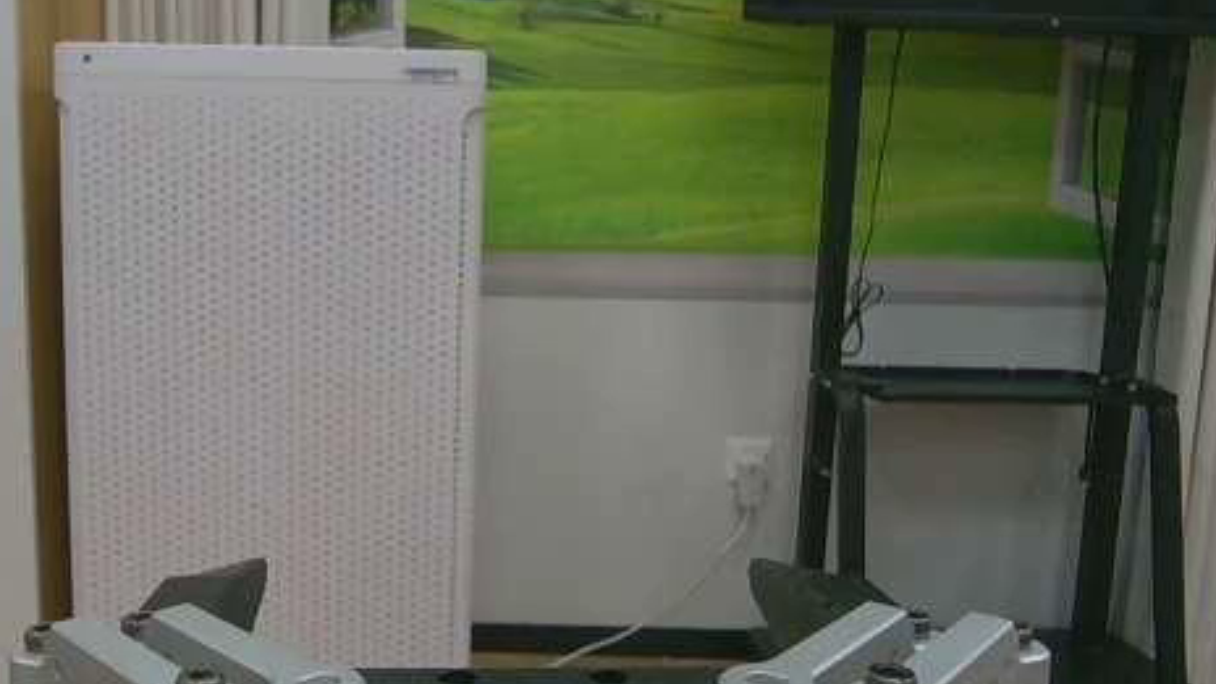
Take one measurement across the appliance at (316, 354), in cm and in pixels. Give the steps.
Actual size ≈ 54.8 cm
Edge pixels: (67, 348), (476, 359)
Size in pixels = √((476 - 67)² + (359 - 348)²) = 409 px
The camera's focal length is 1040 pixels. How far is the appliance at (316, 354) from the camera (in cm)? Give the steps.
Distance = focal length × actual size / size in pixels = 1040 × 54.8 / 409 = 139.3 cm
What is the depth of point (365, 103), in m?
1.33
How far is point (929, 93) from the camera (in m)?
1.82
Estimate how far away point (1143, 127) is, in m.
1.72
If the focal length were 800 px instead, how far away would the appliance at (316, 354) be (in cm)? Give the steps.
Distance = focal length × actual size / size in pixels = 800 × 54.8 / 409 = 107.2 cm
